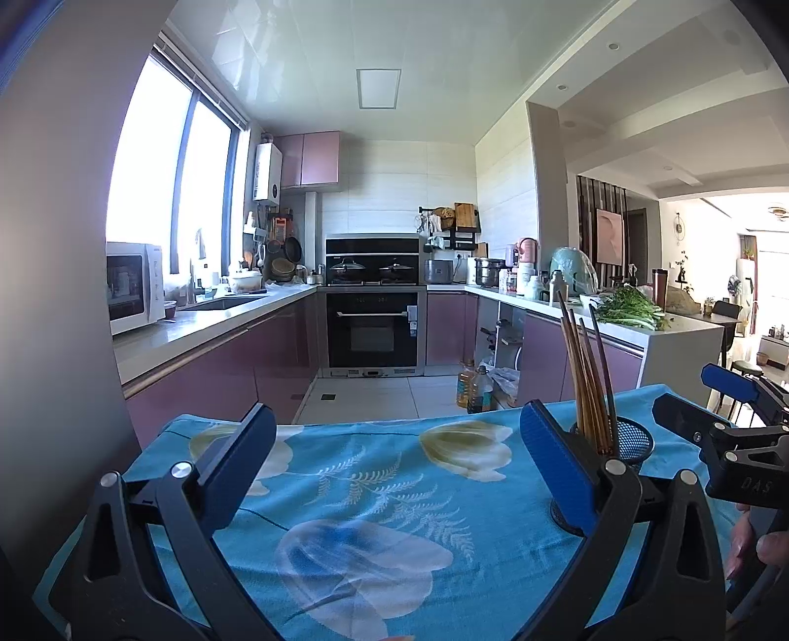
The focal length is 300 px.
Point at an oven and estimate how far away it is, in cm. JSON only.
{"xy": [371, 328], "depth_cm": 256.1}
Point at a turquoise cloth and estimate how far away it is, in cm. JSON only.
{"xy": [393, 528], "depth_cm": 24.2}
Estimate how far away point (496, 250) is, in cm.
261.8
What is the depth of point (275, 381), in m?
1.41
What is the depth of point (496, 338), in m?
1.94
